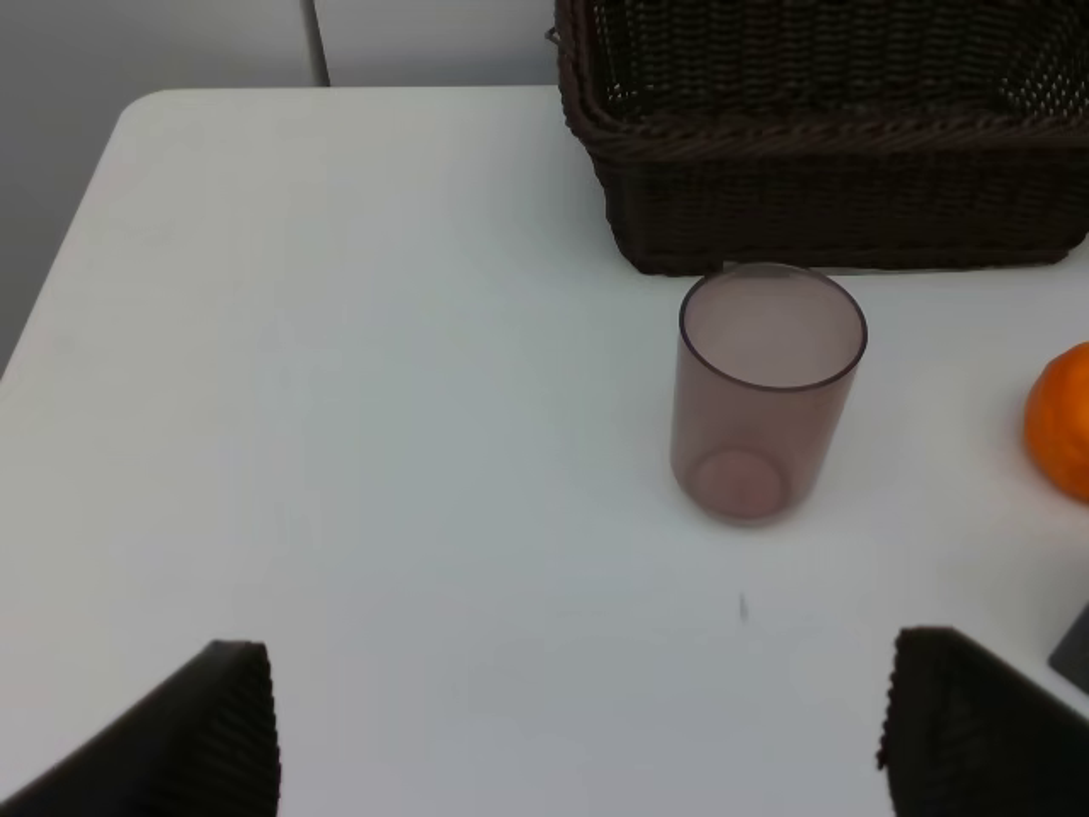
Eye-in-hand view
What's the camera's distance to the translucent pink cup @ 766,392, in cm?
Approx. 36.3 cm

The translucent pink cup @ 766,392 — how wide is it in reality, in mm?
Approx. 64 mm

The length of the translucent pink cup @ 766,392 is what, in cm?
Approx. 10.6 cm

